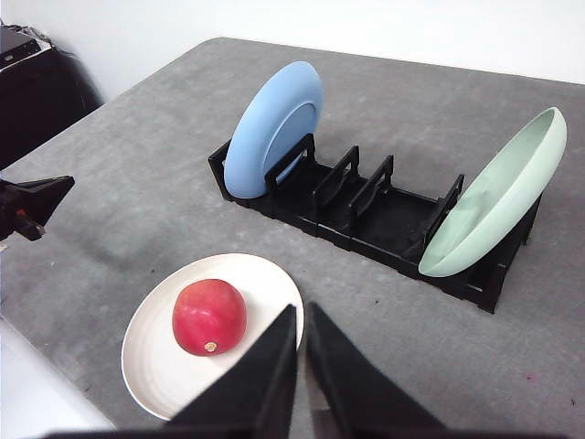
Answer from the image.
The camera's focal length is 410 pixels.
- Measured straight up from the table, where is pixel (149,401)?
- Approx. 1.9 cm
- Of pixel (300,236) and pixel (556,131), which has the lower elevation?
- Pixel (300,236)
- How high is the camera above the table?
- Approx. 40.9 cm
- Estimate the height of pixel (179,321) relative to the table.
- Approx. 6.5 cm
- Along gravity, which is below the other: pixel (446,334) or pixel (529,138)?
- Pixel (446,334)
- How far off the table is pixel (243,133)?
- Approx. 15.6 cm
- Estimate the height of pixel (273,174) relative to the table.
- Approx. 6.8 cm
